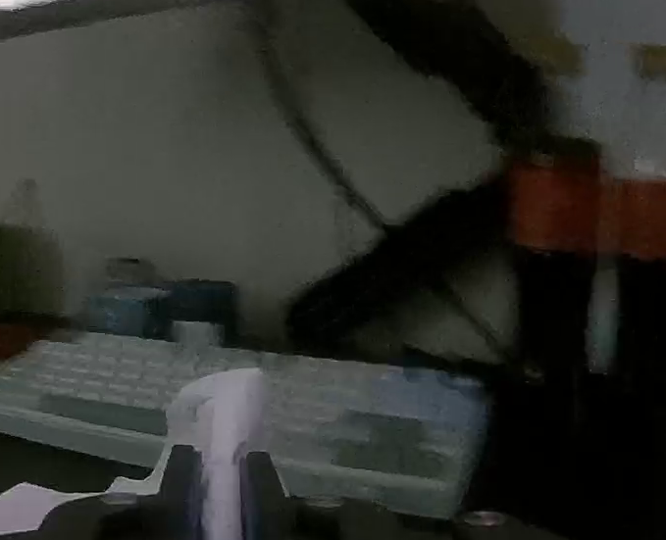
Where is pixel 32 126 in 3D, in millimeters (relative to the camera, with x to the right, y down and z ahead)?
(-317, -156, 728)

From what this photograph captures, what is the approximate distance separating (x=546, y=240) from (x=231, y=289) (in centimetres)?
25.2

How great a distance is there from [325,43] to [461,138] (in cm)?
14.5

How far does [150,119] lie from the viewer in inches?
26.94

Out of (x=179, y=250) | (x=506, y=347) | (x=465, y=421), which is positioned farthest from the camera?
(x=179, y=250)

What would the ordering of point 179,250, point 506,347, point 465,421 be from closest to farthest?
1. point 465,421
2. point 506,347
3. point 179,250

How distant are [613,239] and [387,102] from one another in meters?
0.26

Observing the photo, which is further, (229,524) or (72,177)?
(72,177)

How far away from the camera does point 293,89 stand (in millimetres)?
636

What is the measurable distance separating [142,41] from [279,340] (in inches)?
12.55

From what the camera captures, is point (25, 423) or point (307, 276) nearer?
point (25, 423)

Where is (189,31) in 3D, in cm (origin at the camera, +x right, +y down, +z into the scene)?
(-13.1, -22.7, 66.2)

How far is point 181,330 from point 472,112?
0.927ft

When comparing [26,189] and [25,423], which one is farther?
[26,189]

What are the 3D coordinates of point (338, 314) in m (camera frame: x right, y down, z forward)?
(0.005, 0.036, 0.607)

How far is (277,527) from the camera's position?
94mm

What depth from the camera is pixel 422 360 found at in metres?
0.58

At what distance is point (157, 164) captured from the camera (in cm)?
68.8

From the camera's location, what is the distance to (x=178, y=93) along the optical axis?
67.3cm

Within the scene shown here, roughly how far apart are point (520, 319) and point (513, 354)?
23 mm

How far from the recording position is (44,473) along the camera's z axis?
0.35 m

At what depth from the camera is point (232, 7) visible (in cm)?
64.5

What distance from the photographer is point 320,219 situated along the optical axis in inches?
25.38
